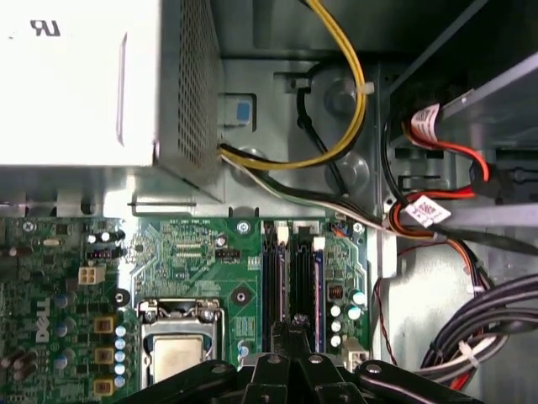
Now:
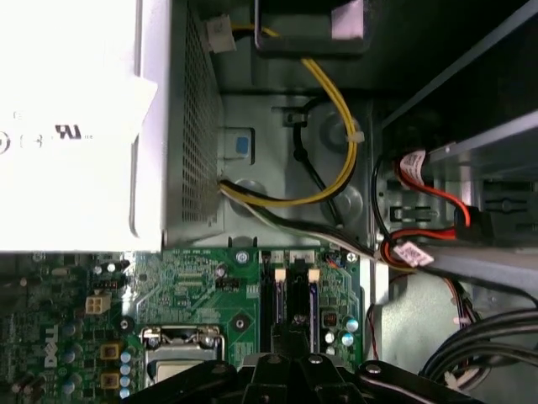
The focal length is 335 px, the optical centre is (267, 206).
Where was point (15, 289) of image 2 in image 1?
[5, 260]
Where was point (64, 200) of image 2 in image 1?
[40, 106]
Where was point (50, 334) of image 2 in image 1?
[41, 307]
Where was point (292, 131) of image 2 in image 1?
[295, 98]
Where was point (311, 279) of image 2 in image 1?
[316, 248]
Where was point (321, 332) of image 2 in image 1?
[327, 305]
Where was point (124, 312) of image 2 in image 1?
[120, 284]
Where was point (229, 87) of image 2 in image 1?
[229, 49]
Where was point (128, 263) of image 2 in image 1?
[123, 233]
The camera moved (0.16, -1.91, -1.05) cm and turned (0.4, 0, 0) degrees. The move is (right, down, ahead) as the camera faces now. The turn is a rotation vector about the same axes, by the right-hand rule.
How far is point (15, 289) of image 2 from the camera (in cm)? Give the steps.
Match in image 1: (5, 260)
Lens distortion: small
Corrected for the turn = (5, 260) rotated by (-0.4, 0, 0) degrees = (5, 262)
Shift in y = 262 − 289 = -27 px
Pixels from centre = 262 − 206 = 56 px
Depth = (focal length × move down − pixels from centre × move ahead) ÷ shift = (335 × (-1.91) − 56 × (-1.05)) ÷ (-27) = (-639.85 − (-58.8)) ÷ (-27) = -581.05 ÷ (-27) = 21.5 cm
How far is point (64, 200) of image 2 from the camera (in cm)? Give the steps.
Match in image 1: (40, 106)
Lens distortion: small
Corrected for the turn = (40, 106) rotated by (-0.4, 0, 0) degrees = (40, 109)
Shift in y = 109 − 200 = -91 px
Pixels from centre = 109 − 206 = -97 px
Depth = (focal length × move down − pixels from centre × move ahead) ÷ shift = (335 × (-1.91) − (-97) × (-1.05)) ÷ (-91) = (-639.85 − 101.85) ÷ (-91) = -741.7 ÷ (-91) = 8.2 cm
